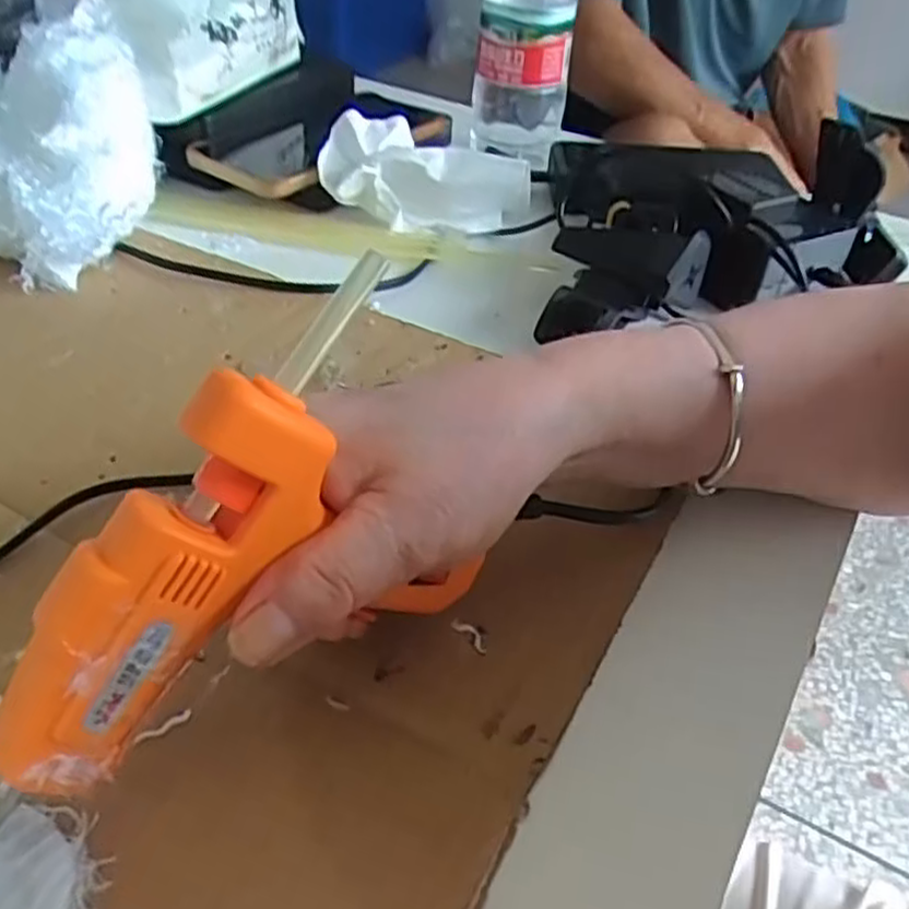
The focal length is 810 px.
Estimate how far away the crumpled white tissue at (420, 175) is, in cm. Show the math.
Edges: (324, 144), (523, 215)
True size ≈ 12.7 cm
Size in the image = √((523 − 324)² + (215 − 144)²) = 211 px
Depth = focal length × true size / size in the image = 810 × 12.7 / 211 = 48.8 cm
